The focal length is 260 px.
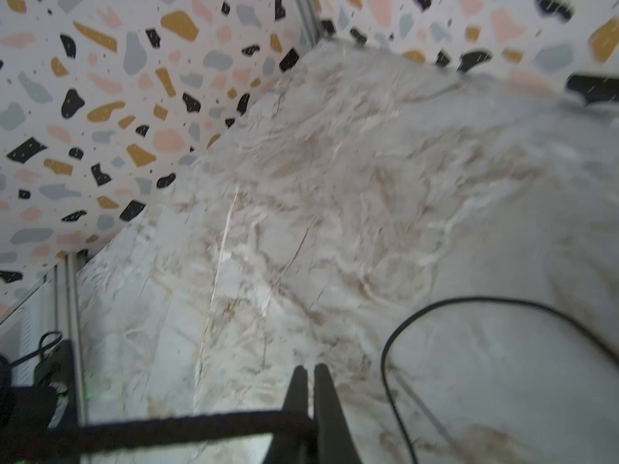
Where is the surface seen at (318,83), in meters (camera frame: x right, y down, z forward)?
(0.017, -0.274, 0.510)

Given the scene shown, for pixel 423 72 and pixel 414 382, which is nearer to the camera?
pixel 414 382

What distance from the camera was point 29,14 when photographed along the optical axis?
38.3 cm

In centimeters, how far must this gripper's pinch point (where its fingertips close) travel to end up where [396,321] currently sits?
20.5

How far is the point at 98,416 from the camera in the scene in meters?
0.36

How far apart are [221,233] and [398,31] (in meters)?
0.45

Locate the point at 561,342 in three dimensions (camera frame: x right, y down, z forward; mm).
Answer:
(213, 88, 219)

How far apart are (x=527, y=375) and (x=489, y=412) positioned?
0.04 m

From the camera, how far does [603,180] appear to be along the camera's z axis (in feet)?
0.85

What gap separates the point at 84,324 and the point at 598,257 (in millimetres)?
704

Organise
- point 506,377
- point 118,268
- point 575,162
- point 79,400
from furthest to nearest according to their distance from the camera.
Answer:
point 118,268 > point 79,400 > point 575,162 > point 506,377

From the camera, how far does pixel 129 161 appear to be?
554 millimetres

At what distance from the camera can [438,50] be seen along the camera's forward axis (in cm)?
42.2

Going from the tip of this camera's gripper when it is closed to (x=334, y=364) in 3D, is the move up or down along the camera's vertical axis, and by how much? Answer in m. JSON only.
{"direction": "down", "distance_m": 0.083}

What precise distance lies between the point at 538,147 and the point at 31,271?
35.88 inches

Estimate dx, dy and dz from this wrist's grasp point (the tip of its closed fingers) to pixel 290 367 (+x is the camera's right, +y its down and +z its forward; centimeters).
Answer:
(-2.1, 9.3, 19.9)

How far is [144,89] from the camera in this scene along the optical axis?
0.51 meters

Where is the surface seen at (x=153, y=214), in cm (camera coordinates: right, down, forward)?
(-31.3, -3.3, 52.6)

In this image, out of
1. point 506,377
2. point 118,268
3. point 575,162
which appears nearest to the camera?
point 506,377

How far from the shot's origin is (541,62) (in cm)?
32.6

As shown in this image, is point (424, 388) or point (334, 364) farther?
point (334, 364)

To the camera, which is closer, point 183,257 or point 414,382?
point 414,382

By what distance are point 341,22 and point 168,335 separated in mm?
639

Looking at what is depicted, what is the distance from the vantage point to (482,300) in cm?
25.4

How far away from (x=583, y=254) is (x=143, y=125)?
701 millimetres

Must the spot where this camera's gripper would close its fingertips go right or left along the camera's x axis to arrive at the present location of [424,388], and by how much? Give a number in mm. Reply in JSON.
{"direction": "right", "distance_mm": 107}

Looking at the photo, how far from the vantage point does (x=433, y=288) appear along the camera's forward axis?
10.80 inches
